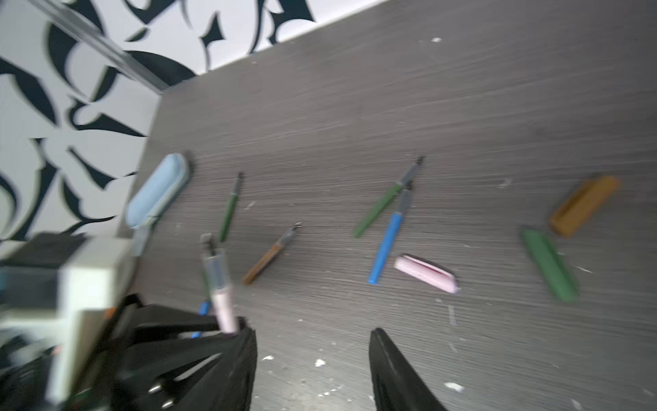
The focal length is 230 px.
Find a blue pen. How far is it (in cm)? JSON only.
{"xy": [385, 246], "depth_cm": 26.8}
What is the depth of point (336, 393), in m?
0.257
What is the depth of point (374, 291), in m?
0.267
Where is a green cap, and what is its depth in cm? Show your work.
Pixel: (549, 265)
Edge pixels: (539, 270), (561, 256)
Apparent size = √((561 - 539)² + (270 - 256)²) = 26 px
True size ≈ 2.1 cm
Distance from the camera = focal length · true size / apparent size = 230 · 2.1 / 26 = 18.6 cm
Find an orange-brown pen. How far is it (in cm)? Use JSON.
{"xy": [269, 256], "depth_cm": 34.1}
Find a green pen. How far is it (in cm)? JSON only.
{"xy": [377, 209], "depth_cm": 28.8}
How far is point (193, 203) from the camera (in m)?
0.472
